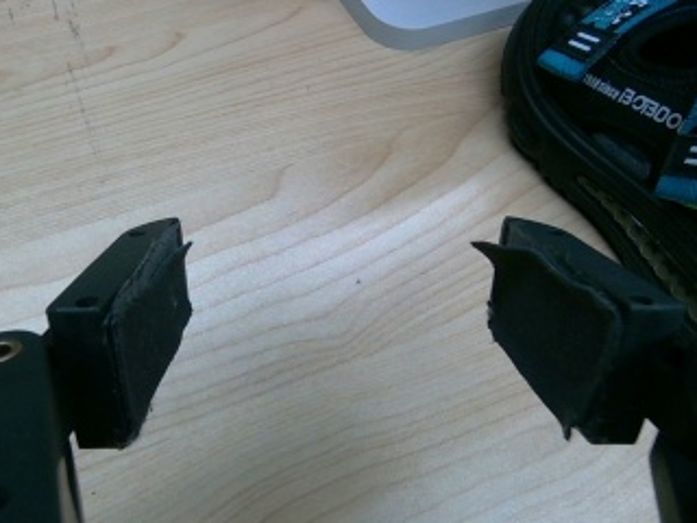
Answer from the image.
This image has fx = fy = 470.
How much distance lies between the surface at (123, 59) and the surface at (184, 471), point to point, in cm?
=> about 18 centimeters
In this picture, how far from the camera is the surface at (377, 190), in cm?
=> about 20 centimeters
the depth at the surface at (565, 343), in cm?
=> about 8 centimeters
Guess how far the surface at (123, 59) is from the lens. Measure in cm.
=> about 21 centimeters
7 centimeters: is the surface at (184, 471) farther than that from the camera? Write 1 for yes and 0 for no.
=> 1
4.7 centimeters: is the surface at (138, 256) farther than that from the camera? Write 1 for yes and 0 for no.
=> 1
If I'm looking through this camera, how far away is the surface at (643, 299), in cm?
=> about 8 centimeters
